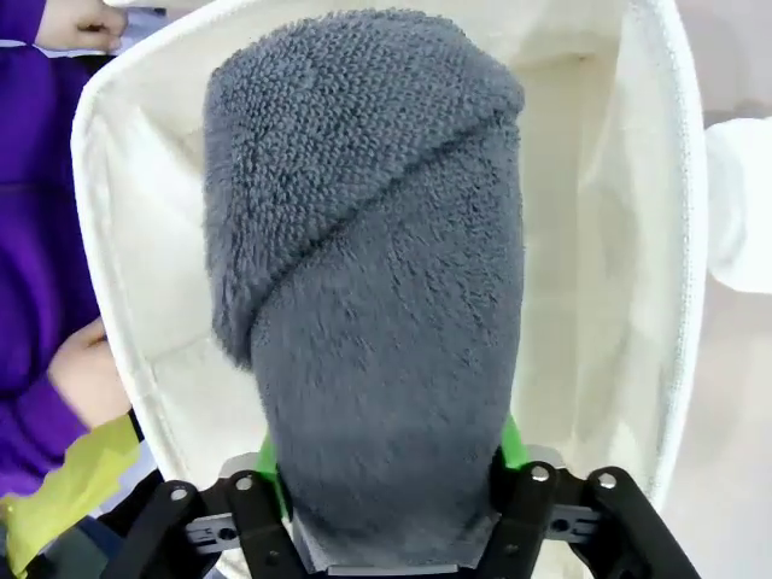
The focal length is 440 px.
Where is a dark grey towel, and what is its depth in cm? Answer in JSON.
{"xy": [375, 303], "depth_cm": 8.4}
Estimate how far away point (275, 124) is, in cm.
7.5
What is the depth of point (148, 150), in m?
0.18
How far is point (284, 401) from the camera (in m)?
0.09
